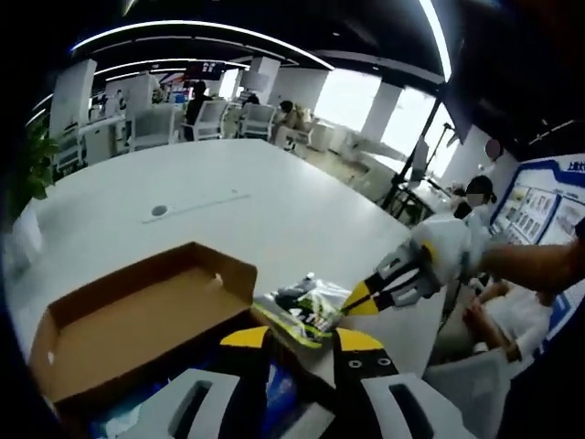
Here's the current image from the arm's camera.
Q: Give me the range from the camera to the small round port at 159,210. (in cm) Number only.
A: 35.3
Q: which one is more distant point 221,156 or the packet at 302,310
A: point 221,156
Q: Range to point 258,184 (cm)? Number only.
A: 57.0
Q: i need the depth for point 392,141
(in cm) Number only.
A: 349.4
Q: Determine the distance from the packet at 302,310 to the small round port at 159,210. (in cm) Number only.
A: 38.3
